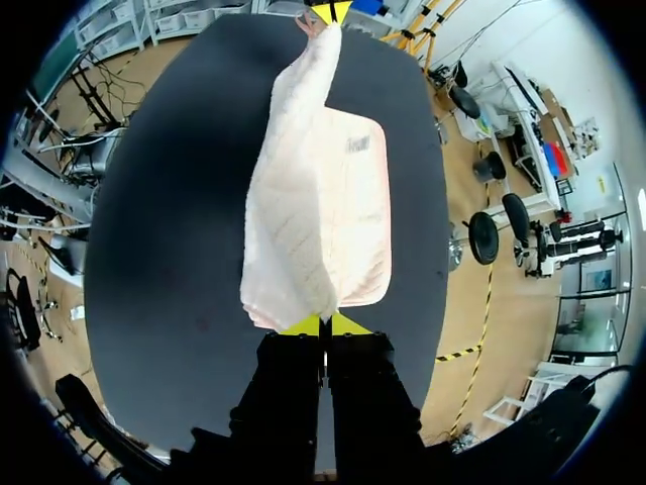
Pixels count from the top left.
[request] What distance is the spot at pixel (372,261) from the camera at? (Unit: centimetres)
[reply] Approximately 32.3 cm
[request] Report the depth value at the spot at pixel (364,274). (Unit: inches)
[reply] Approximately 12.5 in
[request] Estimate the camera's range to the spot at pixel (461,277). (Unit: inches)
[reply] Approximately 50.9 in
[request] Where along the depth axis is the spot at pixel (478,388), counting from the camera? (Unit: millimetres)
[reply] Approximately 1238 mm
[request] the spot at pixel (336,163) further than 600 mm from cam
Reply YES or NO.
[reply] NO
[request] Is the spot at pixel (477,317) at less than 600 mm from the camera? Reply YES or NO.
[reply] NO
